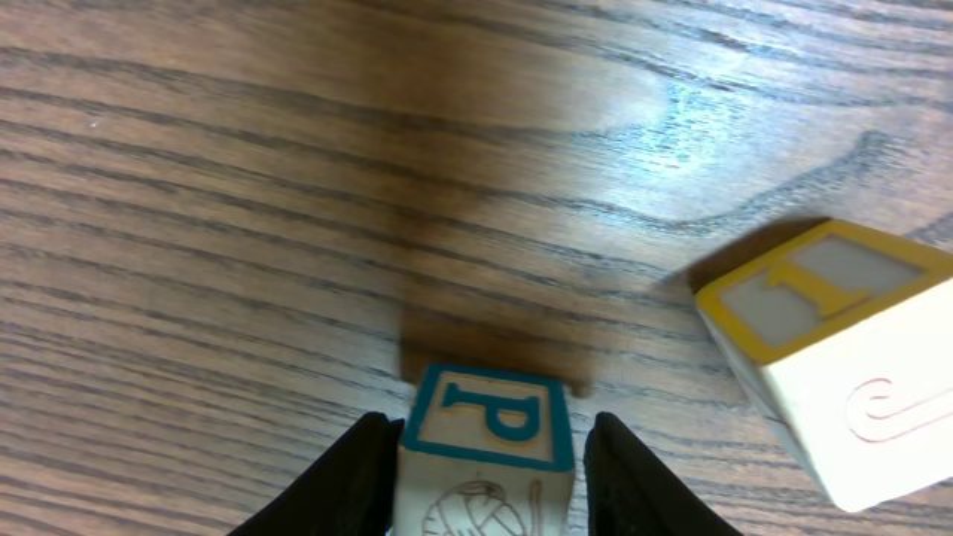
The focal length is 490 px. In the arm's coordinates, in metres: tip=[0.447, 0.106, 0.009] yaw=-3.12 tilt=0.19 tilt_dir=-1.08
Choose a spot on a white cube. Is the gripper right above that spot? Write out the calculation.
White cube: pixel (484, 454)
Where the gripper would land: (474, 440)
Gap right in the image ~ 0.003 m
Gap up in the image ~ 0.008 m, ignoring height (the point only appears below the landing spot because of the viewpoint)
Image right, in the arm's axes = (cos(yaw), sin(yaw)) = (cos(-3.12), sin(-3.12)) = (-1.000, -0.022)
Image up, in the arm's axes = (-sin(yaw), cos(yaw)) = (0.022, -1.000)
Move = gap right * image right + gap up * image up = 0.003 * (-1.000, -0.022) + 0.008 * (0.022, -1.000) = (-0.003, -0.008) m
Target = tip + move = (0.447, 0.106) + (-0.003, -0.008) = (0.444, 0.098) m
Distance to move = sqrt((-0.003)**2 + (-0.008)**2) = 0.009 m
Lined up (within 0.02 m)? 0.009 < 0.02, so yes
